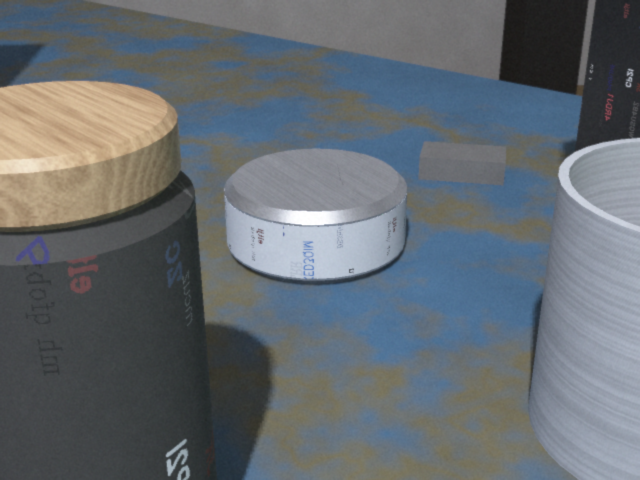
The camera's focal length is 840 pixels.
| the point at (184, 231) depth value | 7.3 in |
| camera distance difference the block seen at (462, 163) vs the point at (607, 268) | 9.5 in |
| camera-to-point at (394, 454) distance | 10.7 in |
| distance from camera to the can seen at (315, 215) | 14.0 in |
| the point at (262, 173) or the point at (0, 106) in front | the point at (0, 106) |
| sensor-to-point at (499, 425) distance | 11.2 in |
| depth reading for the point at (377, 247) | 14.6 in |
